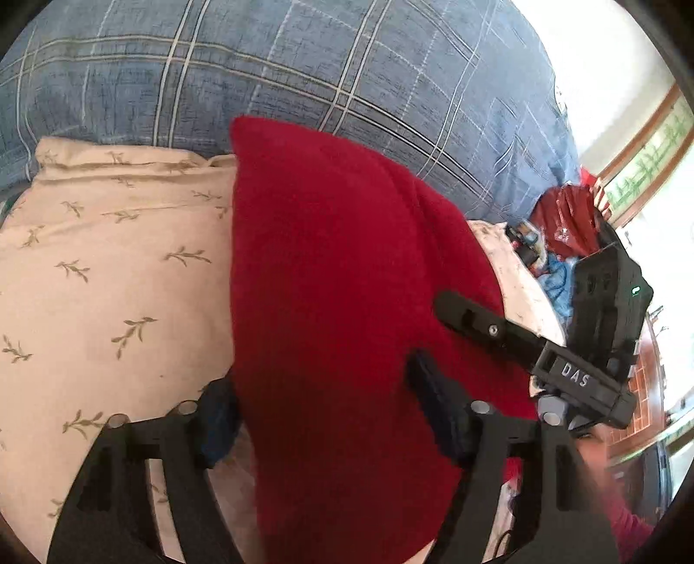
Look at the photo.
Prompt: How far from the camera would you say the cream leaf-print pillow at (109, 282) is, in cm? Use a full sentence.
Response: Along the camera's viewing axis, the cream leaf-print pillow at (109, 282) is 11.3 centimeters out.

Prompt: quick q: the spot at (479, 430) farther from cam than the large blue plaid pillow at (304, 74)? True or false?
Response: False.

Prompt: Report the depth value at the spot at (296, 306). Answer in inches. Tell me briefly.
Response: The spot at (296, 306) is at a depth of 4.2 inches.

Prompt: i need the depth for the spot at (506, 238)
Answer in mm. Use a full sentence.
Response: The range from the camera to the spot at (506, 238) is 533 millimeters.

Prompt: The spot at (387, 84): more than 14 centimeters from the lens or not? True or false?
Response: True.

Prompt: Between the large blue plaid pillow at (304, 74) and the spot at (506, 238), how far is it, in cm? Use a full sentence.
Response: The actual distance between the spot at (506, 238) and the large blue plaid pillow at (304, 74) is close to 56.7 centimeters.

